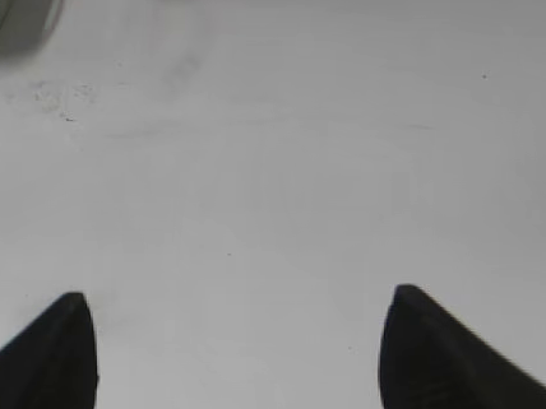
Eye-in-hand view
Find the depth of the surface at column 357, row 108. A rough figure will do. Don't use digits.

Thirty-eight centimetres

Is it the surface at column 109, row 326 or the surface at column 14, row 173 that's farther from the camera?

The surface at column 14, row 173

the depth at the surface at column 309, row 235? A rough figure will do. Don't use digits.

Thirty-three centimetres

